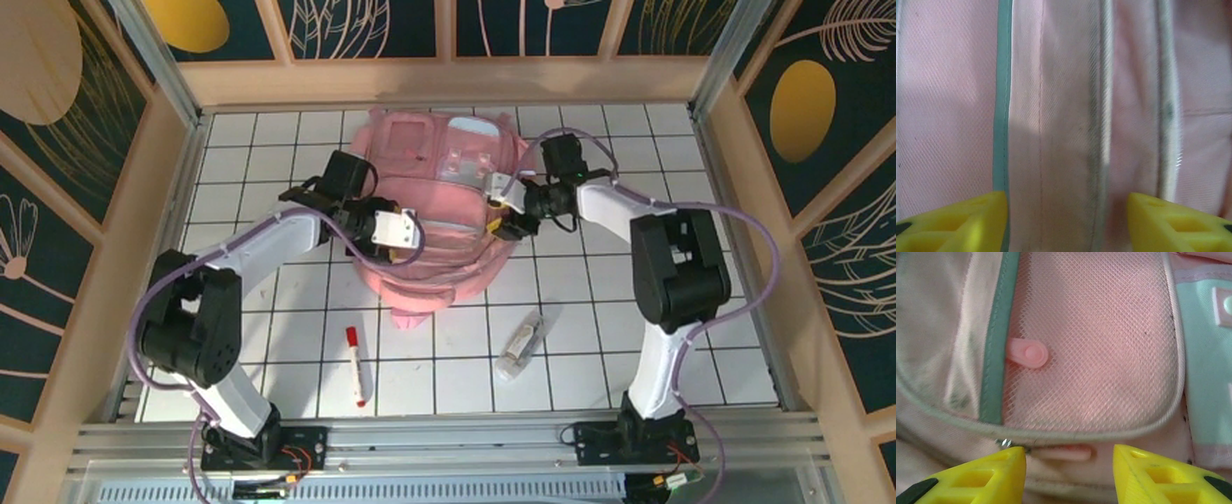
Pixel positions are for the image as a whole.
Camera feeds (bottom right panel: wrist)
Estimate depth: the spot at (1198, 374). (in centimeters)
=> 11.2
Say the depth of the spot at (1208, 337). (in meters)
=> 0.119
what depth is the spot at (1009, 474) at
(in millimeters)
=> 71
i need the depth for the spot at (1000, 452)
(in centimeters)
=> 8.2
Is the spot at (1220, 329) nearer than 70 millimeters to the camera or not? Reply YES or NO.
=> NO.
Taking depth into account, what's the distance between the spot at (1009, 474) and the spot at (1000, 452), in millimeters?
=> 13
